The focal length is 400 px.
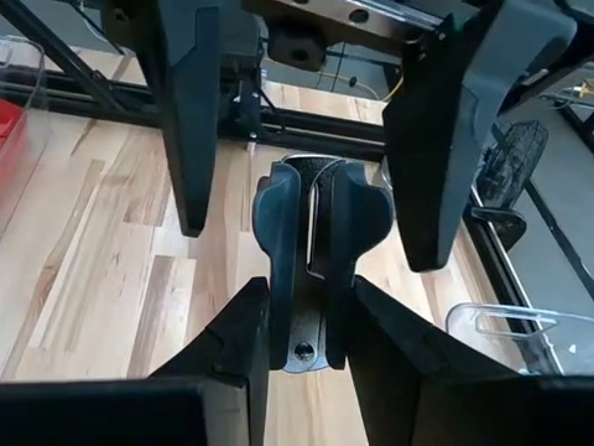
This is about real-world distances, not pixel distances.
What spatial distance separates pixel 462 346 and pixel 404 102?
9.8 centimetres

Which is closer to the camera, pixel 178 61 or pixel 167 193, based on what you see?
pixel 178 61

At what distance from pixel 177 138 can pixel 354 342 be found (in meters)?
0.060

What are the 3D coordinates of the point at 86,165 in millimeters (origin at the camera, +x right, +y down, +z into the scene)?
(-264, -72, 483)

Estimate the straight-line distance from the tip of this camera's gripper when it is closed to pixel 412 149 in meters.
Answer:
0.057

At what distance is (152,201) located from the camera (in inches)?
18.56

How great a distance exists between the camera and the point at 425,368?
62 millimetres

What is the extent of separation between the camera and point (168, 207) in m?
0.470

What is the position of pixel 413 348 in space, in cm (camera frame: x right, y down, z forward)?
(1.9, 2.1, 6.8)

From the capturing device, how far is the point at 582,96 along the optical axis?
3307 millimetres

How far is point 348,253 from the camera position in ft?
0.313

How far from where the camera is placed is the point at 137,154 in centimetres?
51.9

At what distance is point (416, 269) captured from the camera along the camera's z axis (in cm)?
11.3

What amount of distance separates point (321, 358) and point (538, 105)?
3675mm

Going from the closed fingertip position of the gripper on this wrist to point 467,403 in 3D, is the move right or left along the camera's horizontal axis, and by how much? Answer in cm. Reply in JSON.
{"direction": "right", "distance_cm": 1.7}

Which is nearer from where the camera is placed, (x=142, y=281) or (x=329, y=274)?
(x=329, y=274)

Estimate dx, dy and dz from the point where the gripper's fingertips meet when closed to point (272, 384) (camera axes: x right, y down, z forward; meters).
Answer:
(-0.026, 0.128, 0.252)

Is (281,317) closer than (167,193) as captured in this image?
Yes

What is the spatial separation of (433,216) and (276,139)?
20.05 inches

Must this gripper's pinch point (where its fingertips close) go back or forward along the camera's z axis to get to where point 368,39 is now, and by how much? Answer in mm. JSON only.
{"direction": "forward", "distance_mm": 30}

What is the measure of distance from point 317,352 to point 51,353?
325 mm

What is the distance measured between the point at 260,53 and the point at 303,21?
392 mm

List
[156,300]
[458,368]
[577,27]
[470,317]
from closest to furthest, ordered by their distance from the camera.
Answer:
[458,368], [577,27], [470,317], [156,300]

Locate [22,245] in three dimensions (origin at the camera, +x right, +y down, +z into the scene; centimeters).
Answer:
(-27.9, 2.3, 38.8)

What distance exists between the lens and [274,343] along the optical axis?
3.85 inches

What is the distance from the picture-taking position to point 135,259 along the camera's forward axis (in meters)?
0.412

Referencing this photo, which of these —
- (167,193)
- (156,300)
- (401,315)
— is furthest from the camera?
(167,193)
